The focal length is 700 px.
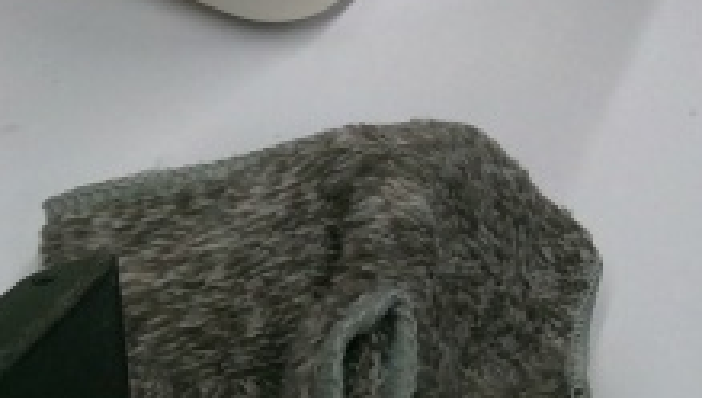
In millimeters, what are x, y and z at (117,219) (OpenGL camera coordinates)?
(-55, -5, -164)

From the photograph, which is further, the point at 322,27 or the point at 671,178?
the point at 322,27

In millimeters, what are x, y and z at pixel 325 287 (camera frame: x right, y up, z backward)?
(-5, -19, -150)

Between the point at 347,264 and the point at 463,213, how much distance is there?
0.101ft

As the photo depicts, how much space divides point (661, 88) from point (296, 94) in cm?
12.4

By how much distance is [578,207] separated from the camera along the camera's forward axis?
0.676ft

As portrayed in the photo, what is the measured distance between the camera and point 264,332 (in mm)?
146

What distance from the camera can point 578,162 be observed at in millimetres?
217

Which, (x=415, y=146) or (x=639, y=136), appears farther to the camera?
(x=639, y=136)

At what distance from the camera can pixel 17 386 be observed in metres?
0.069

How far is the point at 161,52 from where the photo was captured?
235mm

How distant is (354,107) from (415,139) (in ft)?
0.239

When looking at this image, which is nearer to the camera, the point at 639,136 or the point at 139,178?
the point at 139,178

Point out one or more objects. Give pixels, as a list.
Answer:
- cloth (354,338)

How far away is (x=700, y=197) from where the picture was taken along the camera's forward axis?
211 mm

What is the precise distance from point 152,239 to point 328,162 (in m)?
0.045

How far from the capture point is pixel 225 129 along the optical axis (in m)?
0.217

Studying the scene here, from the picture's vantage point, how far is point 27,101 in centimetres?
22.0
